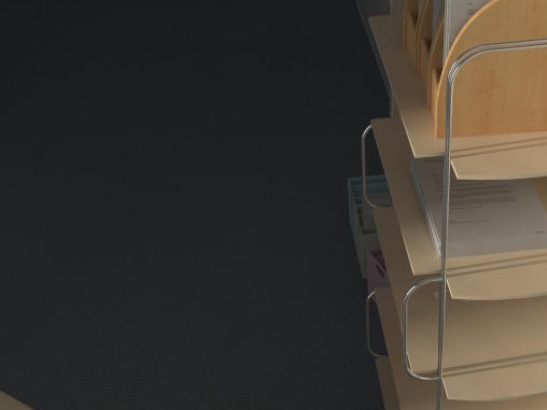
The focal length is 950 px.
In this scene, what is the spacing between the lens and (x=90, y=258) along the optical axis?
3.68m

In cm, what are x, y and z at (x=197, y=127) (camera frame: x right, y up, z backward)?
(-35, 36, -444)

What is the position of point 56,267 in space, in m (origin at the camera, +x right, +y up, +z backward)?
(-0.83, -0.24, -3.65)

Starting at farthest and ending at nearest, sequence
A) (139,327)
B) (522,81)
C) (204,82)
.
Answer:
(204,82), (139,327), (522,81)

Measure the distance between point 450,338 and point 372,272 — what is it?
4.54 feet

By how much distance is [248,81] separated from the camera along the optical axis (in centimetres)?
477

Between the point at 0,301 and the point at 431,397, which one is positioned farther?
the point at 0,301

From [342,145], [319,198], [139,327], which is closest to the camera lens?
[139,327]

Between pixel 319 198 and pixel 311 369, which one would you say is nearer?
pixel 311 369

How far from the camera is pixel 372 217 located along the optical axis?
133 inches

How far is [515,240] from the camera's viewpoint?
1716 mm

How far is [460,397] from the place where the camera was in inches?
70.3

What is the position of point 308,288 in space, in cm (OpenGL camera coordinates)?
(13, -30, -343)

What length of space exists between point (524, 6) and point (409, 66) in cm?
38

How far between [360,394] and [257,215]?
1.05 m

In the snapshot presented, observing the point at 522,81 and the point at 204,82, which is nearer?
the point at 522,81

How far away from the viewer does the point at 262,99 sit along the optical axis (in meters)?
4.61

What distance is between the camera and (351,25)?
5220mm

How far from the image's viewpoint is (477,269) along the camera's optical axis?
5.57ft

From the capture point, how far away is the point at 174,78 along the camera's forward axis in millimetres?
4866

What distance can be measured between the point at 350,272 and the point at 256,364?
1.83 feet

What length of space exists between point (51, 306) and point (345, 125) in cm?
162

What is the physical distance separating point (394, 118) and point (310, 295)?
1363 mm
